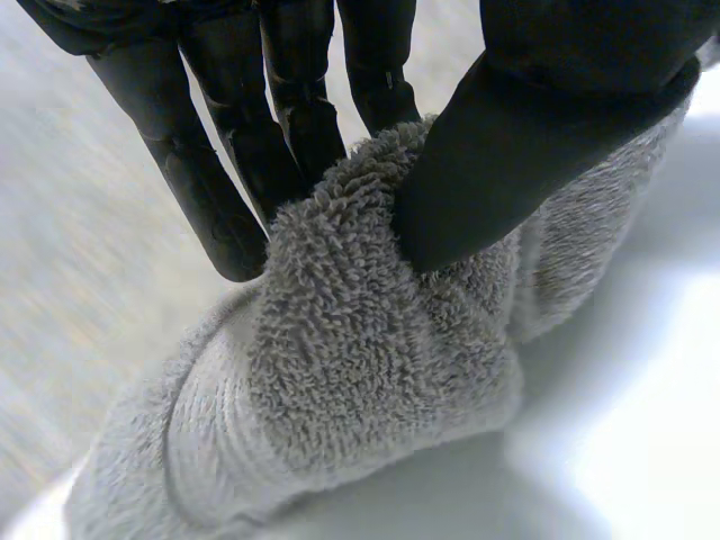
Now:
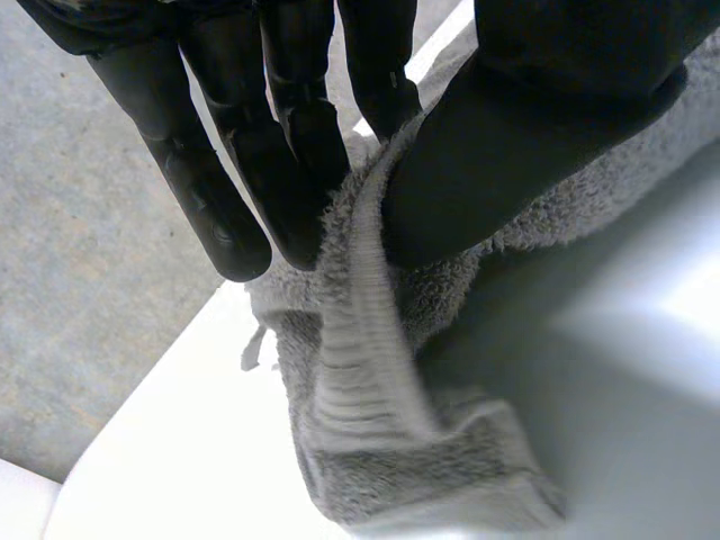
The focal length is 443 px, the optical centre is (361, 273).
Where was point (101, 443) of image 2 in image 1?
[44, 514]
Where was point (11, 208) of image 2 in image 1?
[25, 269]
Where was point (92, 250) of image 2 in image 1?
[89, 317]
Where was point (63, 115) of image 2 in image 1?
[95, 193]
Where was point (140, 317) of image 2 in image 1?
[117, 388]
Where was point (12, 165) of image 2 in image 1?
[37, 231]
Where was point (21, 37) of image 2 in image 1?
[78, 124]
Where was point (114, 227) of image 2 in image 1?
[114, 300]
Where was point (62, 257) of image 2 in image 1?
[59, 319]
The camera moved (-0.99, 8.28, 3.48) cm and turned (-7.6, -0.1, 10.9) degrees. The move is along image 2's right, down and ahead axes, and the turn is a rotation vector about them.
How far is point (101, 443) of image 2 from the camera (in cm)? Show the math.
Match in image 1: (44, 514)
Lens distortion: small
Without the rotation = (44, 514) rotated by (7.6, 0.1, -10.9) degrees = (109, 493)
Shift in y = 493 - 443 = 50 px
Pixels from centre = 493 - 273 = 220 px
Depth = (focal length × move down - pixels from centre × move ahead) / shift = (443 × 8.28 - 220 × 3.48) / 50 = (3668.04 - 765.6) / 50 = 2902.44 / 50 = 58.0 cm
